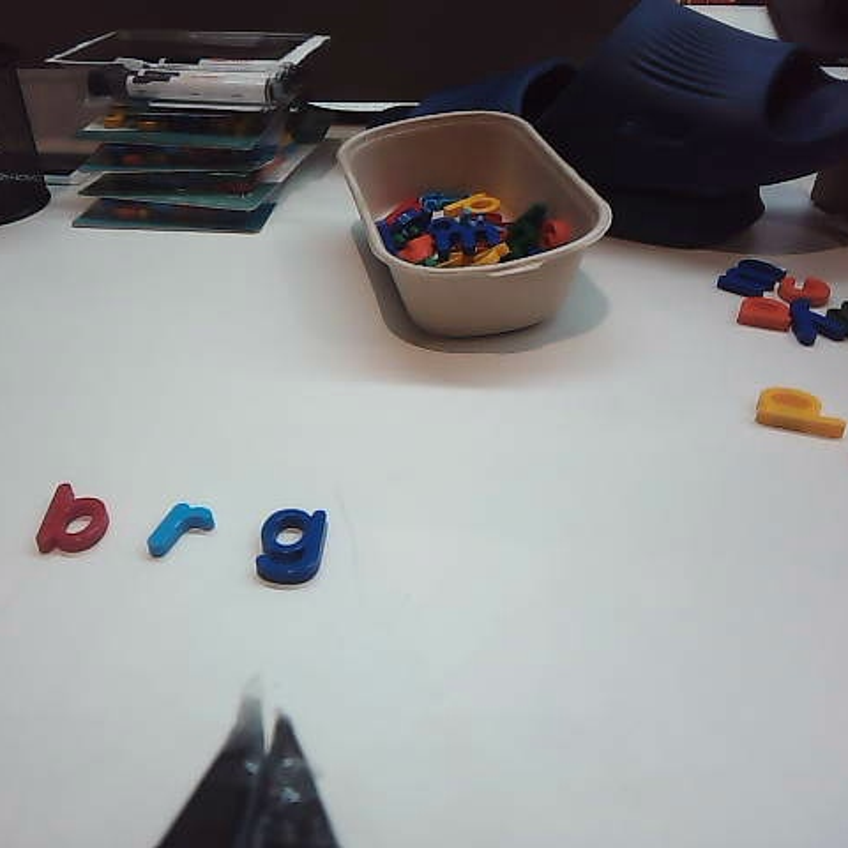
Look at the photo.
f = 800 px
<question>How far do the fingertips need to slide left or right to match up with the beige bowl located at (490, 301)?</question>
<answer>7.3 cm right to line up with the beige bowl located at (490, 301).</answer>
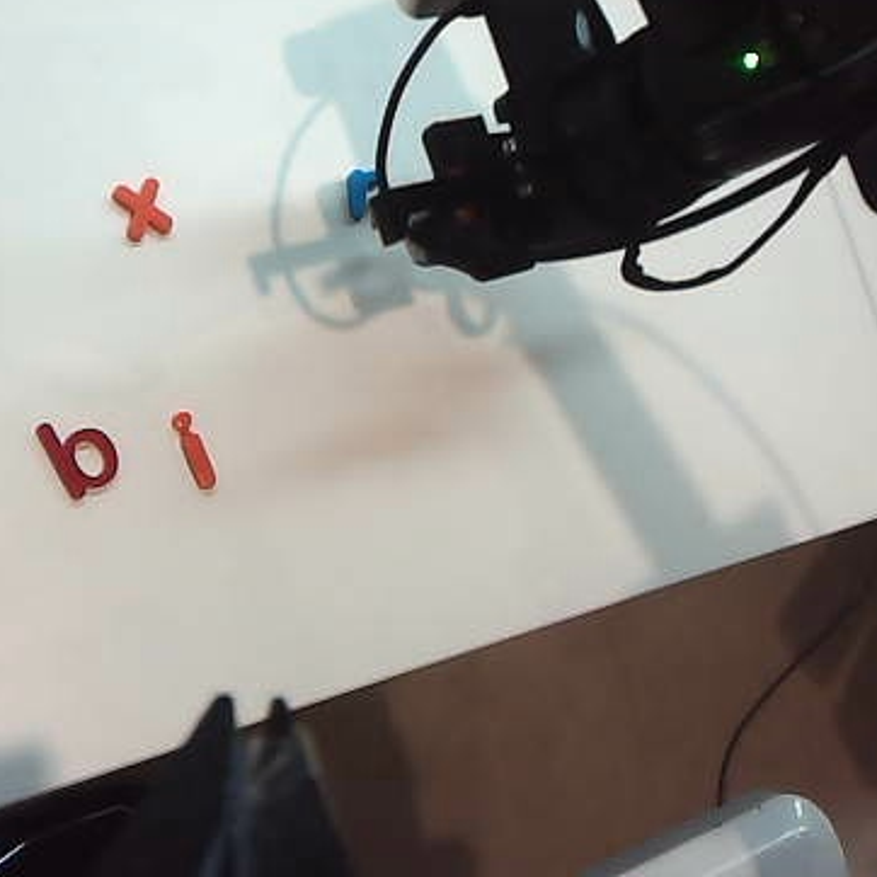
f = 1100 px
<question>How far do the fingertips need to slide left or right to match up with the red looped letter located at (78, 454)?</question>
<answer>10.1 cm left to line up with the red looped letter located at (78, 454).</answer>
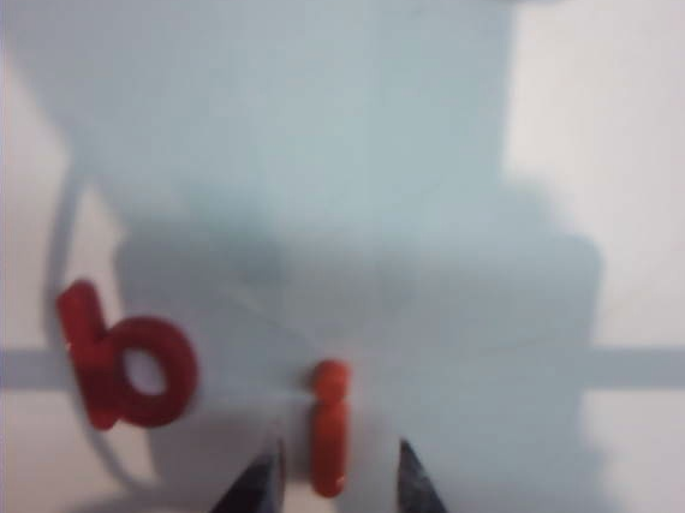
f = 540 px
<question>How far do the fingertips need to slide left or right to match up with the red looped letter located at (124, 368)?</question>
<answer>4.7 cm left to line up with the red looped letter located at (124, 368).</answer>
